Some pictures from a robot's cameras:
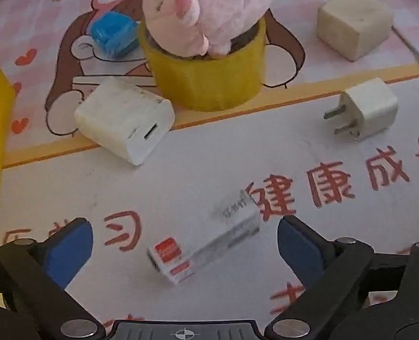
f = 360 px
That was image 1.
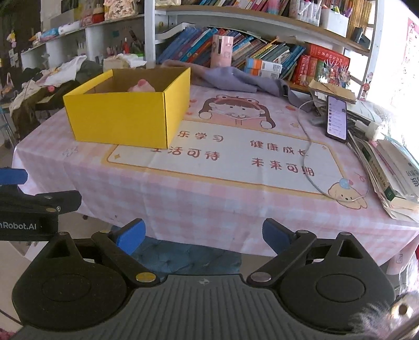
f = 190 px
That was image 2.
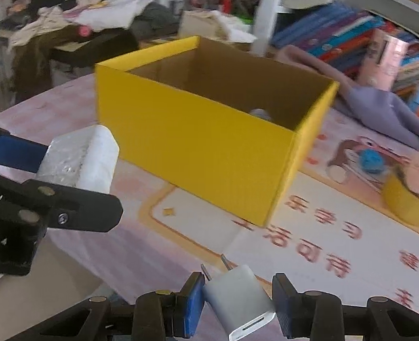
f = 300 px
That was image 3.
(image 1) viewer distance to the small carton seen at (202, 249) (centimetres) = 16.7
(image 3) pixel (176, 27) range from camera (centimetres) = 80.2
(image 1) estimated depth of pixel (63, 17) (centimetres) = 33.2
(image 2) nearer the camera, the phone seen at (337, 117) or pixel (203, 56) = phone seen at (337, 117)
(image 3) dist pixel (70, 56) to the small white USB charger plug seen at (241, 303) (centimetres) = 77.7
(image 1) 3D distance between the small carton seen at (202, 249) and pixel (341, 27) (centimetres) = 18.1
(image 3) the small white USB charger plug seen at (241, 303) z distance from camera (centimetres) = 11.8
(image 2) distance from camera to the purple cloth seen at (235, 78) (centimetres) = 63.5
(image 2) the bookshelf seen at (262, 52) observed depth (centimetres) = 67.2
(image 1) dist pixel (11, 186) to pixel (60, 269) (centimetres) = 15.2
